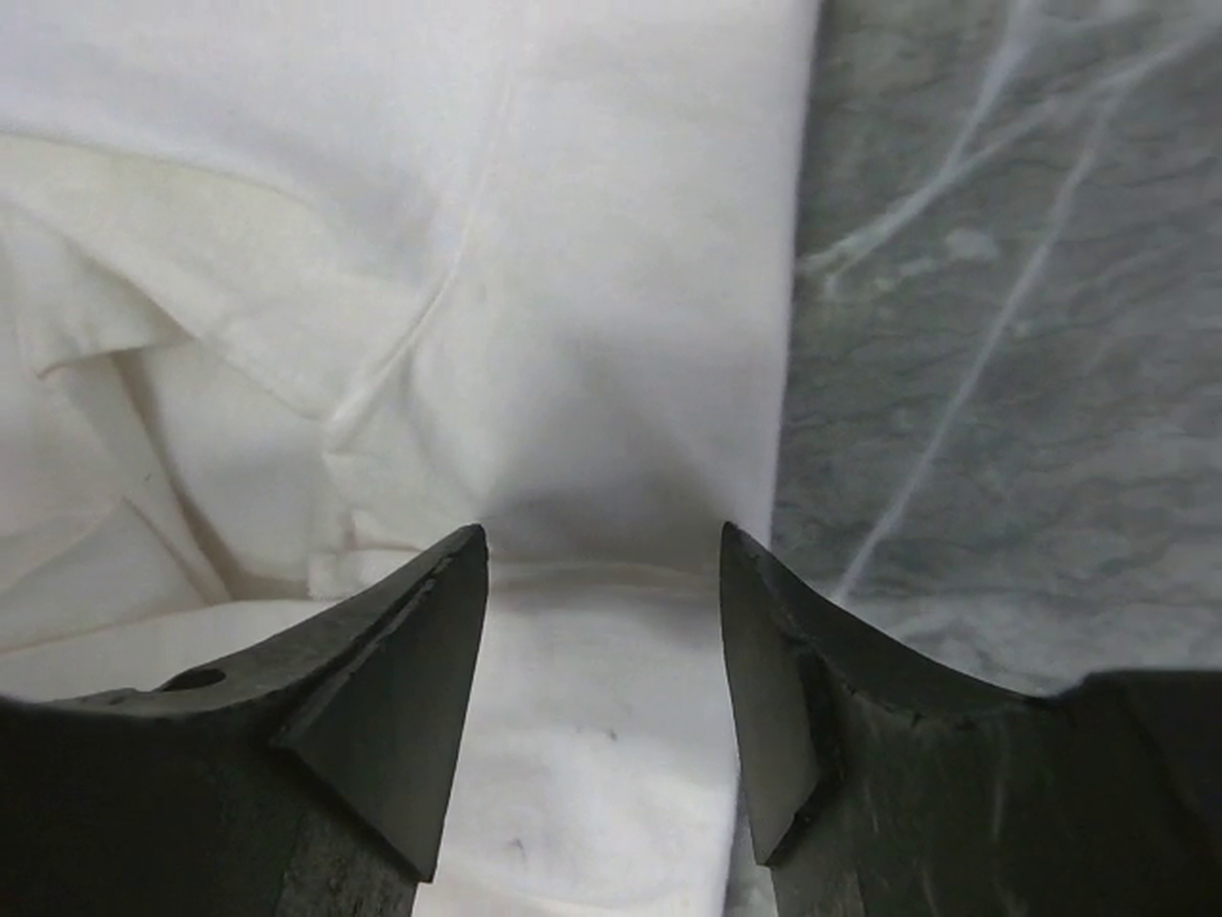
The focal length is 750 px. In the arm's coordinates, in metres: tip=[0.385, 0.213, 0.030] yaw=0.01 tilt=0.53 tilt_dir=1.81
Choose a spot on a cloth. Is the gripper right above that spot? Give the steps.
Cloth: pixel (371, 276)
Spot straight below the gripper: (601, 541)
Gap right in the picture ≈ -0.037 m
Gap up in the picture ≈ 0.053 m
Picture right, in the arm's axes = (cos(yaw), sin(yaw)) = (cos(0.01), sin(0.01)) = (1.000, 0.010)
Picture up, in the arm's axes = (-sin(yaw), cos(yaw)) = (-0.010, 1.000)
Move = gap right · picture right + gap up · picture up = -0.037 · (1.000, 0.010) + 0.053 · (-0.010, 1.000) = (-0.038, 0.053) m
New position = tip + move = (0.385, 0.213) + (-0.038, 0.053) = (0.347, 0.266) m
Length of the move = √((-0.038)² + 0.053²) = 0.065 m
Lined up (within 0.02 m)? 0.065 ≥ 0.02, so no
